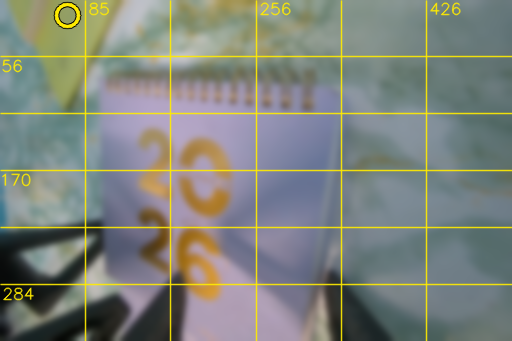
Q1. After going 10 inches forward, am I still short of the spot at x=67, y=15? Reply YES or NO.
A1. NO

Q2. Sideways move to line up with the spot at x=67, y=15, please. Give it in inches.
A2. left 6.0

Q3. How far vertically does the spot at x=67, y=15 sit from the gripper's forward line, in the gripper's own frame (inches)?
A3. up 4.1

